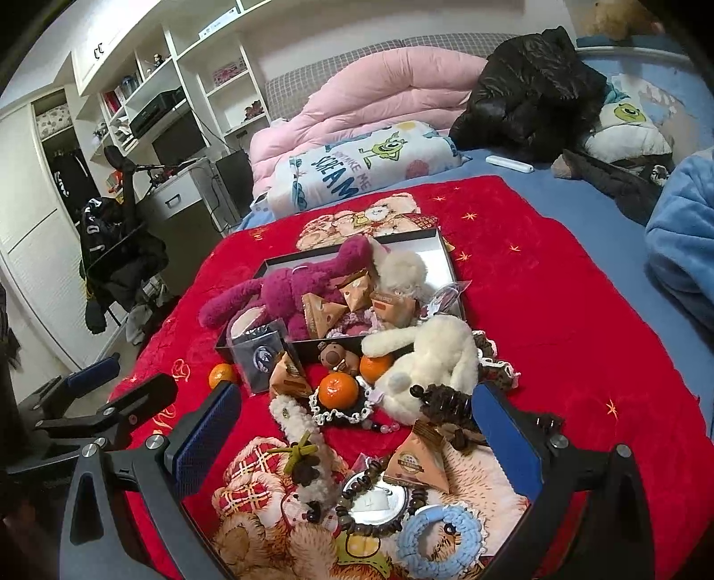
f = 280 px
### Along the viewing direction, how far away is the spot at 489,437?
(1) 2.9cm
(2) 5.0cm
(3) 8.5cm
(3) 8.5cm

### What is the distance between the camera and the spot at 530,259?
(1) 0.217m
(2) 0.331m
(2) 0.331m

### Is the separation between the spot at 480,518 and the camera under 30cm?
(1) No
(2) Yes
(2) Yes

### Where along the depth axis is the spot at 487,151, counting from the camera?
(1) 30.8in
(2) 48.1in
(1) 30.8in

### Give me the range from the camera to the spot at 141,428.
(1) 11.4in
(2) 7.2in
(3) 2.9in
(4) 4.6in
(1) 11.4in

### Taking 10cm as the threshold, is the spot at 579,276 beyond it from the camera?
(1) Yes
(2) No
(1) Yes

